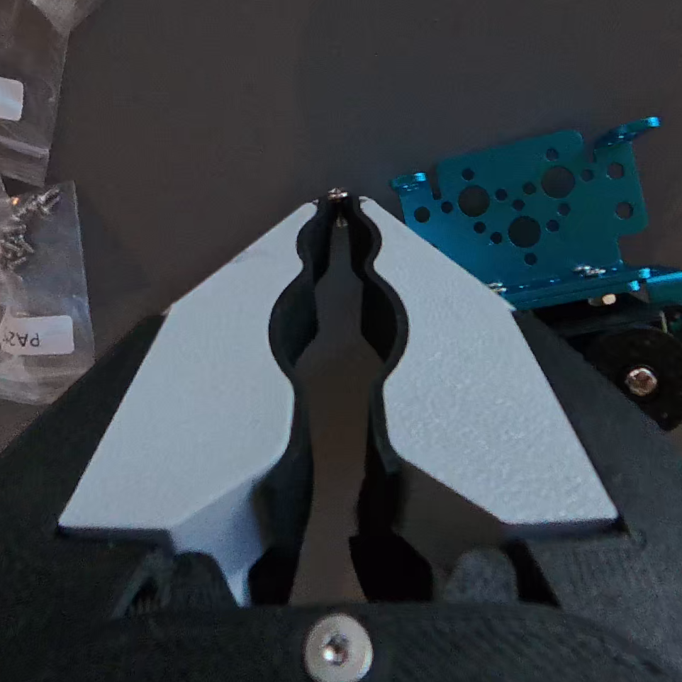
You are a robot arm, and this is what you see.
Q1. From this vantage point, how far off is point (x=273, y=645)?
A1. 5.6 cm

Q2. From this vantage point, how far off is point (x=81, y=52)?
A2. 13.5 cm

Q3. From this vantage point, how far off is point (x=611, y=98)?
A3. 13.5 cm

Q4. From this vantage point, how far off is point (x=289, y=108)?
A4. 13.9 cm

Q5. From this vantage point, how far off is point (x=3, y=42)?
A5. 13.4 cm

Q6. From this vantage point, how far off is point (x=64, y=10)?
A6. 13.0 cm

